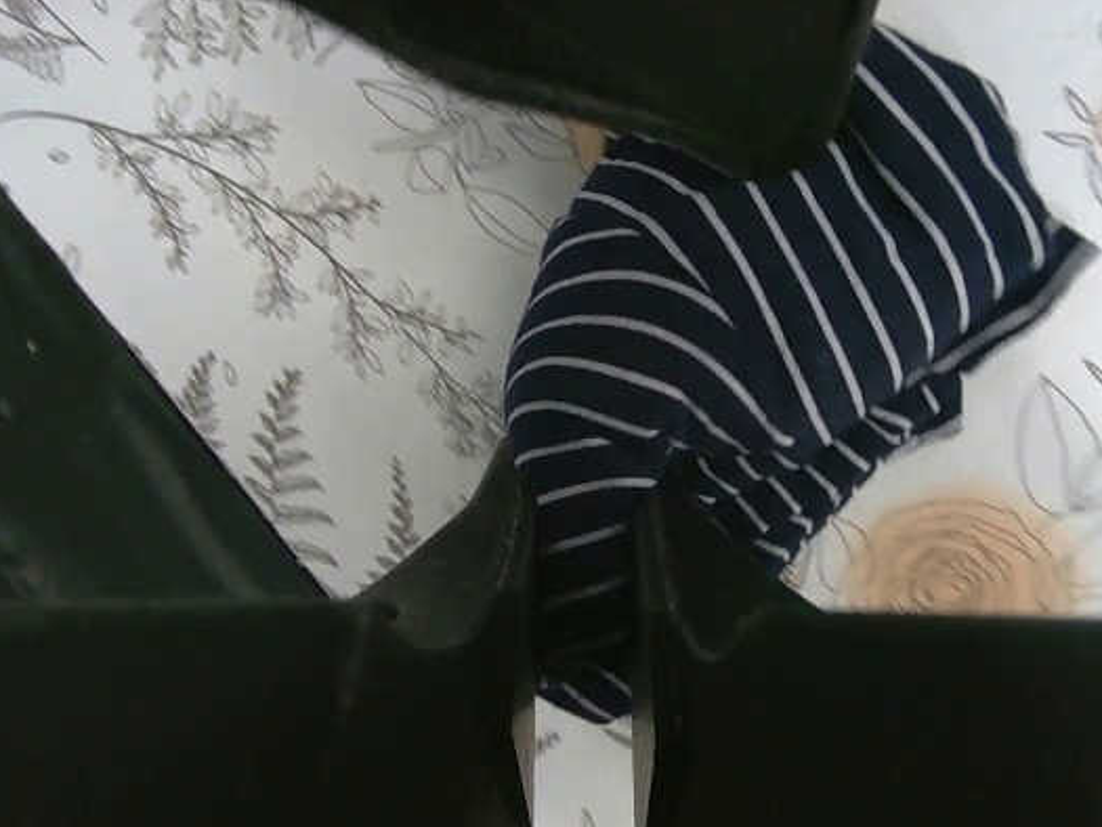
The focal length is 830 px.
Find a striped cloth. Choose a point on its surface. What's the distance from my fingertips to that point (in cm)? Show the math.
Where the fingertips would meet: pixel (591, 461), depth ≈ 14.9 cm
Striped cloth: pixel (758, 336), depth ≈ 11.7 cm
Forward = object depth − fingertip depth = 11.7 − 14.9 = -3.2 cm
Right of the fingertips ≈ 2.4 cm
Down from the fingertips ≈ -2.2 cm
Straight-line distance = √(forward² + right² + down²) = √((-3.2)² + 2.4² + (-2.2)²) = 4.6 cm
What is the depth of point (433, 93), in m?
0.16
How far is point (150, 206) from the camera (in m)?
0.17
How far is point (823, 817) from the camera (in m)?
0.03
